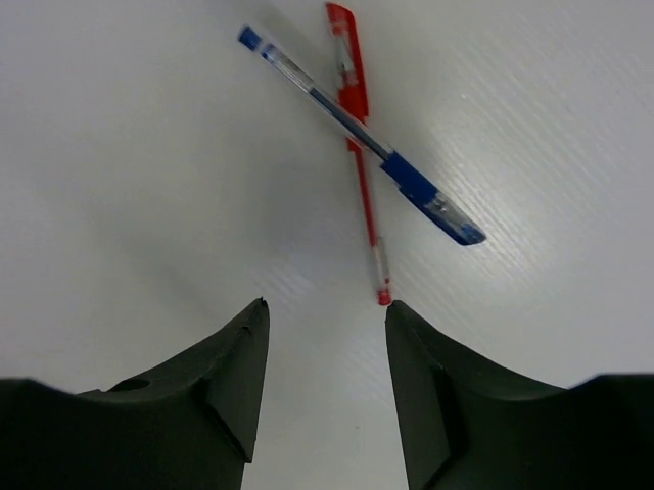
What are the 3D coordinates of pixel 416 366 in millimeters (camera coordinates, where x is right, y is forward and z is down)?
(20, 96, 28)

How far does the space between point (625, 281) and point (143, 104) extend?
0.27 meters

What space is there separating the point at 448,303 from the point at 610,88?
0.417 feet

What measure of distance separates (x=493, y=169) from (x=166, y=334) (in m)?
0.21

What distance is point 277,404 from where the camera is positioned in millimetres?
255

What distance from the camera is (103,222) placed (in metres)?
0.23

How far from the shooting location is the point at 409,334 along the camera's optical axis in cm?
10.8

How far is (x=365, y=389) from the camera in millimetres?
244

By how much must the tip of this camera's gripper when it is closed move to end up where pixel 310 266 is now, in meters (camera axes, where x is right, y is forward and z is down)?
(-0.011, 0.074, -0.012)

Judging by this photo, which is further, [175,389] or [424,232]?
[424,232]

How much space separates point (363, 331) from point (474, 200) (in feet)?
0.31

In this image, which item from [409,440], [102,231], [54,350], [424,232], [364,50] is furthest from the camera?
[54,350]

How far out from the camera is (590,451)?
0.127 ft

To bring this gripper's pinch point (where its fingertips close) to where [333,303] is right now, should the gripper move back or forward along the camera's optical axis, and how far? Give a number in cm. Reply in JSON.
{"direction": "forward", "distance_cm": 8.0}

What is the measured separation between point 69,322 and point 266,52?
0.21 meters

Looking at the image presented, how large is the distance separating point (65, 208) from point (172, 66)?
0.10 metres

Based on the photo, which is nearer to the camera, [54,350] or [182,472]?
[182,472]

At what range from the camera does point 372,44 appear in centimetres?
18.6

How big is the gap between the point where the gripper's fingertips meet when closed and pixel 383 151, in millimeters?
83

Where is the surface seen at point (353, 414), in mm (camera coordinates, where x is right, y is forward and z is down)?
(12, 251, 103)

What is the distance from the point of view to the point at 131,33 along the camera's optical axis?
7.73 inches

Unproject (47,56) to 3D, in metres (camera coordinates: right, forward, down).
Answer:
(-0.148, 0.204, -0.100)

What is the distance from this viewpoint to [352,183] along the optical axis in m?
0.21

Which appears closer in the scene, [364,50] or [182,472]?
[182,472]

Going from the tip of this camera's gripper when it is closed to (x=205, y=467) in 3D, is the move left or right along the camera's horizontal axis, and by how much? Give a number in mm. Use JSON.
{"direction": "left", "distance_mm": 21}

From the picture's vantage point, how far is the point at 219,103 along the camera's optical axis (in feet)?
0.66

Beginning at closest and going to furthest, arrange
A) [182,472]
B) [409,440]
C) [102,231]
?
[182,472] < [409,440] < [102,231]
